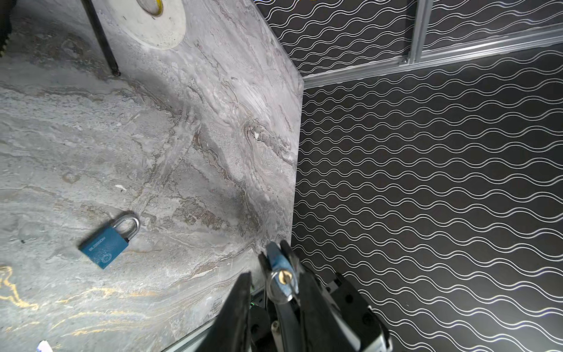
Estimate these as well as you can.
<question>How broad is the padlock near (108, 243)?</question>
<answer>roughly 3.5 centimeters</answer>
